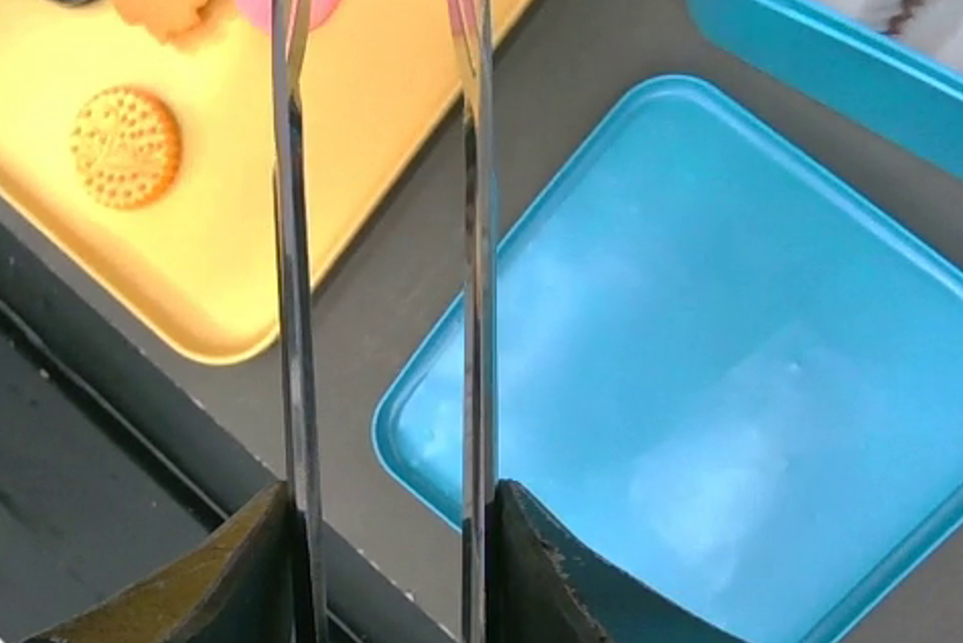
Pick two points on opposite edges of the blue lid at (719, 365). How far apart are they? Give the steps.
Physical size: about 19.1 cm
Edge pixels: (526, 215), (940, 538)
Size in the image = sqrt((940 - 526)^2 + (538 - 215)^2) = 525 px
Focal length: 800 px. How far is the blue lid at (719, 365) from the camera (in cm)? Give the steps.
Depth = focal length * physical size / size in the image = 800 * 19.1 / 525 = 29.1 cm
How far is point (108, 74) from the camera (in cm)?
33.3
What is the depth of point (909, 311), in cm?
27.8
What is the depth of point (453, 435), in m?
0.32
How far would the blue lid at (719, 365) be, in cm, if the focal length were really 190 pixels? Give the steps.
Depth = focal length * physical size / size in the image = 190 * 19.1 / 525 = 6.9 cm
